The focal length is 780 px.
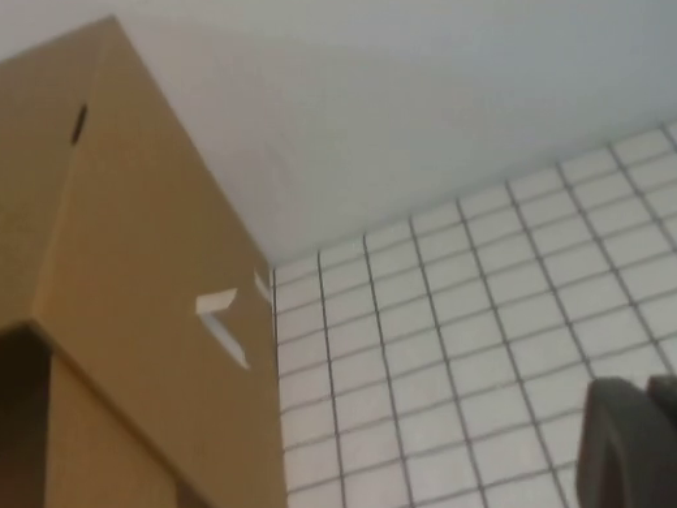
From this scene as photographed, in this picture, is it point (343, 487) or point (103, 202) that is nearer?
point (103, 202)

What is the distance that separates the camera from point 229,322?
1.902ft

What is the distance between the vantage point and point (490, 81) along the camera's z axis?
0.67 meters

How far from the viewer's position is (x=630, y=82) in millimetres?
679

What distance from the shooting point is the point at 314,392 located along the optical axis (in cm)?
63.9

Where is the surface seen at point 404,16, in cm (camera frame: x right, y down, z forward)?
(5.1, -18.6, 62.6)

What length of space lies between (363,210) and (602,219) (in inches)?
8.25

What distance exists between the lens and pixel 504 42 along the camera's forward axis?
647mm

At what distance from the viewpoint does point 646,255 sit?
610mm

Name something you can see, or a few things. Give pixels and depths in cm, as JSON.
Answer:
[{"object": "pale wall", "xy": [426, 68], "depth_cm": 65.5}]

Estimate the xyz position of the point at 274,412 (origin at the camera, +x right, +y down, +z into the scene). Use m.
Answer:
(-0.050, 0.124, 0.608)

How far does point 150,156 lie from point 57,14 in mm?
138

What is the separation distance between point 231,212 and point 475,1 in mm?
268

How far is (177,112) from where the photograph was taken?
655 millimetres

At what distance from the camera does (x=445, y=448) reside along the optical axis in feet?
1.80

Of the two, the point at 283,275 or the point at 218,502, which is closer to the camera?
the point at 218,502

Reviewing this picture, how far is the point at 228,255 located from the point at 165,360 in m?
0.21

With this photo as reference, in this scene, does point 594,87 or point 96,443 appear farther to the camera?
point 594,87
